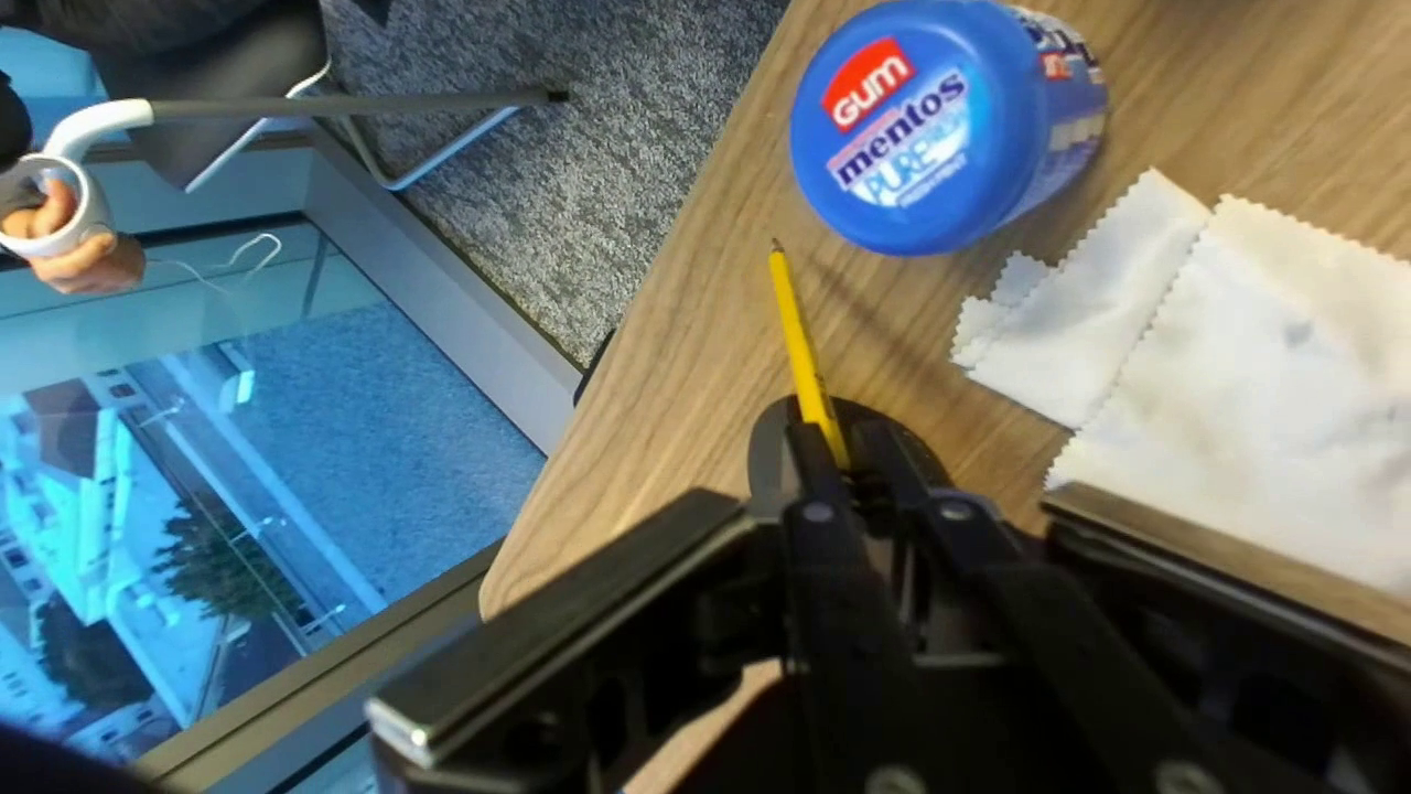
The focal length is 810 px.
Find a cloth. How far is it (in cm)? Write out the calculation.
Pixel: (1247, 433)
Edge pixels: (1230, 533), (1325, 231)
Size in pixels = √((1325 - 1230)² + (533 - 231)²) = 317 px
Physical size ≈ 8.9 cm
Depth = focal length × physical size / size in pixels = 810 × 8.9 / 317 = 22.7 cm
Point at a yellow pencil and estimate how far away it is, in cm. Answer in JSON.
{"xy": [816, 406], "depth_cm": 18.5}
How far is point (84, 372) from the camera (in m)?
1.20
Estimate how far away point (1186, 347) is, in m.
0.24
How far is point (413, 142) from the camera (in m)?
1.43
